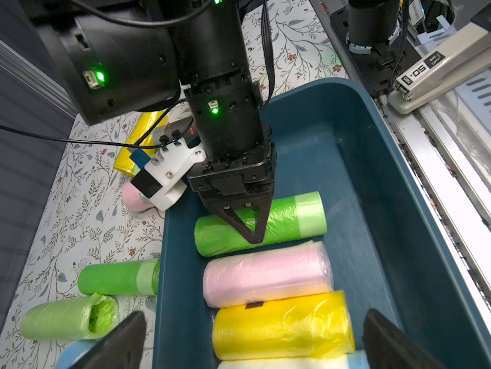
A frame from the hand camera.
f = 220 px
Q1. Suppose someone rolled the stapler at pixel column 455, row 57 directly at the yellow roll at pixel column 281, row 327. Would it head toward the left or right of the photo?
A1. Left.

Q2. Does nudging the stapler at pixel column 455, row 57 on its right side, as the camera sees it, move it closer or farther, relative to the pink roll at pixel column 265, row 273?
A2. Closer.

